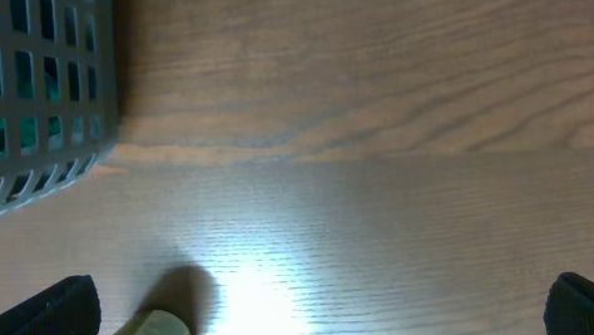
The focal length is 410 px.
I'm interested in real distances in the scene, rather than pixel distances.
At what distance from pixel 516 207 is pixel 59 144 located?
0.334m

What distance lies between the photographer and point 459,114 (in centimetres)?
31.3

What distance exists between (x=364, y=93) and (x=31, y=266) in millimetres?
337

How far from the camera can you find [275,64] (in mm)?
331

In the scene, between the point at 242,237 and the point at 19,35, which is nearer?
the point at 19,35

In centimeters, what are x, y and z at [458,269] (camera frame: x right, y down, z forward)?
(13.4, 8.4, 32.9)

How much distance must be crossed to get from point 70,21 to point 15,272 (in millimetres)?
247

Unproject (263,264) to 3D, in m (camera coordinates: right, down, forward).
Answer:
(-0.028, 0.083, 0.354)

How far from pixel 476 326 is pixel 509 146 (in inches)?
6.04

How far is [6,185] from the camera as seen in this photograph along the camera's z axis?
8.91 inches

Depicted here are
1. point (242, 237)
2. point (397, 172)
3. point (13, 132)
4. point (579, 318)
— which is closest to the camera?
point (579, 318)

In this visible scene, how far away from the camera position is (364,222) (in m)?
0.336

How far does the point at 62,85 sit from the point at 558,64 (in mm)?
353

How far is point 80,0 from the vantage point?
0.288 meters

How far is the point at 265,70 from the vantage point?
33.3cm

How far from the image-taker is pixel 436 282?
0.333 metres

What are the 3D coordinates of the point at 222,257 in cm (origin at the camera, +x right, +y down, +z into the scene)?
(-6.4, 7.8, 35.9)

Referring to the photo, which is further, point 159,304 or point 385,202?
point 159,304

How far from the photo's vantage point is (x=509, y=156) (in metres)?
0.311

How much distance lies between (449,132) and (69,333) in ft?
0.951

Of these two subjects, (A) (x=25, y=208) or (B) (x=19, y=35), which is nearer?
(B) (x=19, y=35)

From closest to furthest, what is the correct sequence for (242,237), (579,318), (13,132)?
(579,318)
(13,132)
(242,237)

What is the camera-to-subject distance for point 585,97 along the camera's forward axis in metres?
0.297
